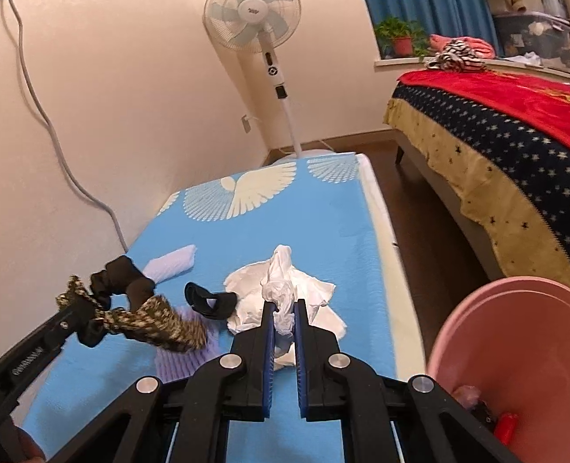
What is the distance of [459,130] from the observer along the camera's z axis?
478 mm

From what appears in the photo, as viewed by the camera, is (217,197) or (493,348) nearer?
(493,348)

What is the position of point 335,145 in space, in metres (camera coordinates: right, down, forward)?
(0.302, -0.510, 1.540)

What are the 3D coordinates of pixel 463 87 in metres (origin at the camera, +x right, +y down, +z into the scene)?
(0.418, -0.344, 0.469)

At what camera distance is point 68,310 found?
14.5 cm

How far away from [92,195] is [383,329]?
0.510 m

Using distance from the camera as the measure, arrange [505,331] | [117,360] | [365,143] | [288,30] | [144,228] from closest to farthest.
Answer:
[505,331], [117,360], [144,228], [288,30], [365,143]

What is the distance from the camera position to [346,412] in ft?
0.195

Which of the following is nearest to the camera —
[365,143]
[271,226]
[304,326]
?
[304,326]

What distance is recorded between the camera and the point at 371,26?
114.3cm

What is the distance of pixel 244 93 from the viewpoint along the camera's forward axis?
1353 mm

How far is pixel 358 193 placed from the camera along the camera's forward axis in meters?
0.399

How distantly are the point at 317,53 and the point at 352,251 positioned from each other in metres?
1.400

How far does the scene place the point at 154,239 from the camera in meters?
0.494

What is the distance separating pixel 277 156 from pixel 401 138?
2.572 ft

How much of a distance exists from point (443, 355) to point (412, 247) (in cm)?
67.7

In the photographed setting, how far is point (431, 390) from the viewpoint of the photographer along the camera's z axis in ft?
0.192

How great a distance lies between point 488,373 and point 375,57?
5.138 ft

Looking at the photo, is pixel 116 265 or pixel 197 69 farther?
pixel 197 69

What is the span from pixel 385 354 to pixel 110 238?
499mm

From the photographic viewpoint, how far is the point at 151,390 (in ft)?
0.196

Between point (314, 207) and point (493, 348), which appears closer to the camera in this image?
point (493, 348)

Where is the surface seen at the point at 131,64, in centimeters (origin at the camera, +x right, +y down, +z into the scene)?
(-38.9, -43.2, 51.3)
